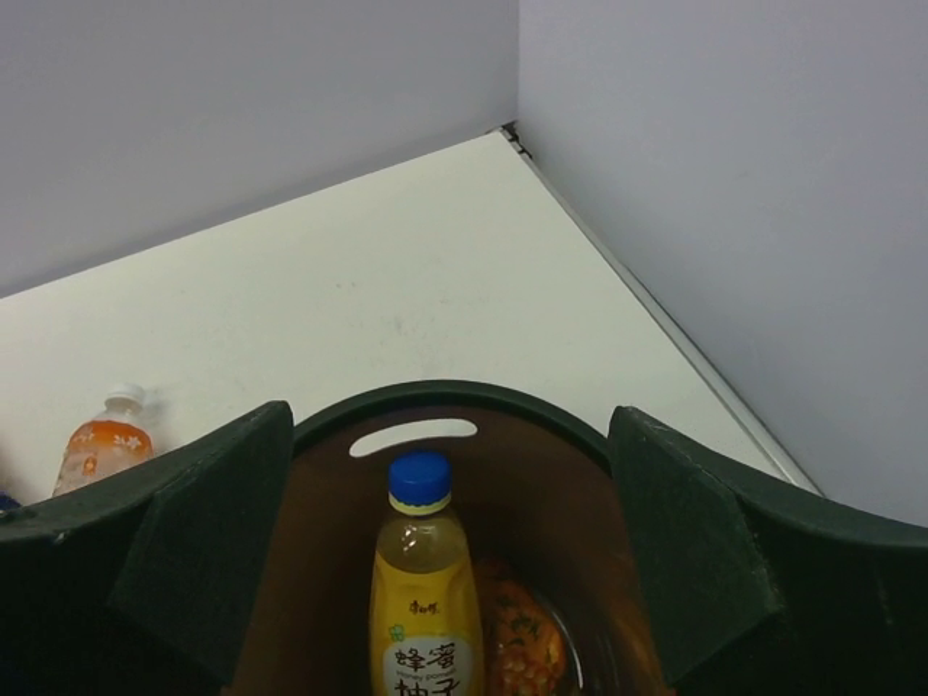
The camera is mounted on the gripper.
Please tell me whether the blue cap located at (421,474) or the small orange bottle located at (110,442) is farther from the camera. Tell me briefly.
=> The small orange bottle is the more distant one.
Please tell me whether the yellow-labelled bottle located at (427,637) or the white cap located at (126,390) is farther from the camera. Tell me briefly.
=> The white cap is the more distant one.
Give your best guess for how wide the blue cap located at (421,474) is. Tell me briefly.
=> It's about 0.029m across.
